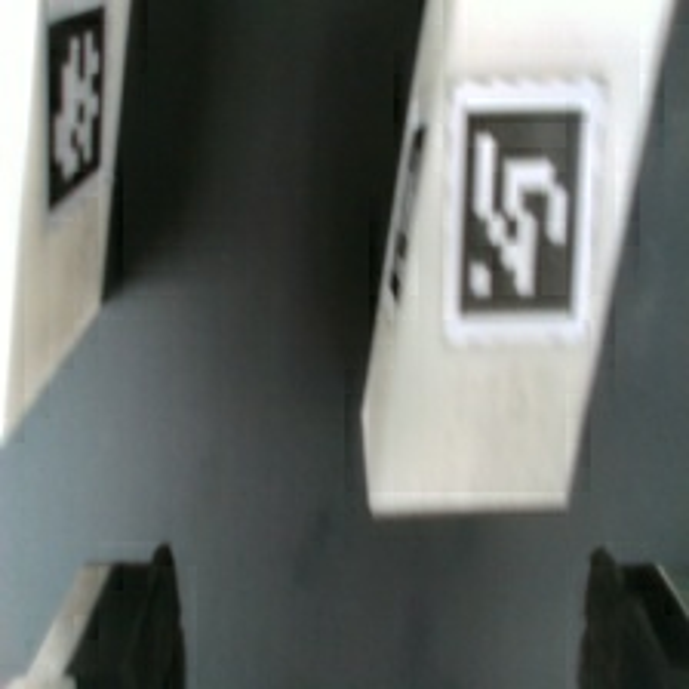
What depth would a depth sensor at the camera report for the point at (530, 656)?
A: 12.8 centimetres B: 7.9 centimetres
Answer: A: 12.8 centimetres
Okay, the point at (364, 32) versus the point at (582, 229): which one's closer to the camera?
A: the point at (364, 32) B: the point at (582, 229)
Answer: B: the point at (582, 229)
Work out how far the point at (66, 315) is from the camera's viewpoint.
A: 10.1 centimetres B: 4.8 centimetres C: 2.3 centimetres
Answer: A: 10.1 centimetres
